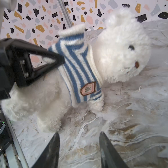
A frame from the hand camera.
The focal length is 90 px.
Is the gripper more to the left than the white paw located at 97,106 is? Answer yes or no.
Yes
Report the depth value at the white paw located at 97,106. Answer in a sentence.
Its depth is about 24.7 cm.
